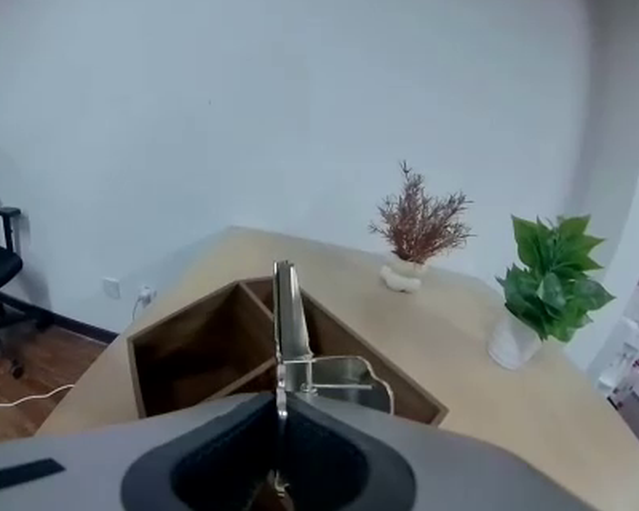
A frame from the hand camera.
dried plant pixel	column 422, row 225
